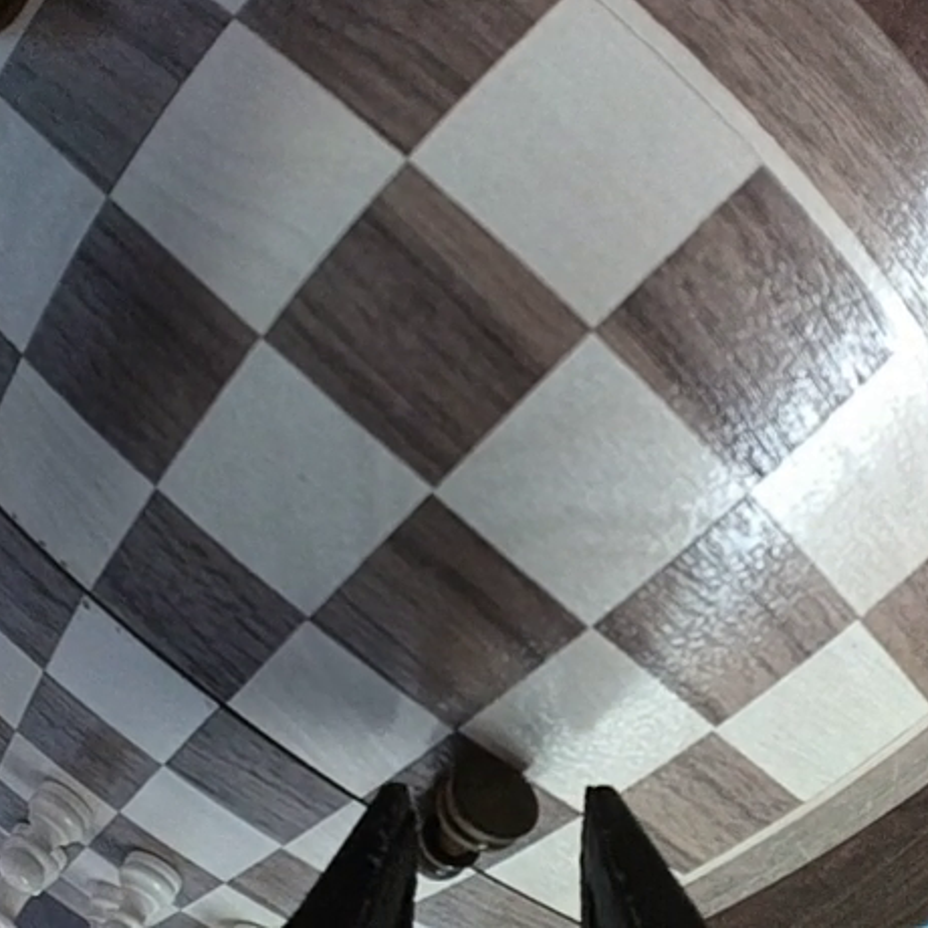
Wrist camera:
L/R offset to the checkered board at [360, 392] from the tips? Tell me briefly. Approximately 1.8 centimeters to the left.
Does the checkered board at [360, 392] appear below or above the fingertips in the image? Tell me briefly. In the image, the checkered board at [360, 392] is above the fingertips.
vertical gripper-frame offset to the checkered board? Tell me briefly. Just 6.0 centimeters up.
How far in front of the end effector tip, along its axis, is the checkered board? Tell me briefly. Around 1.9 centimeters forward.
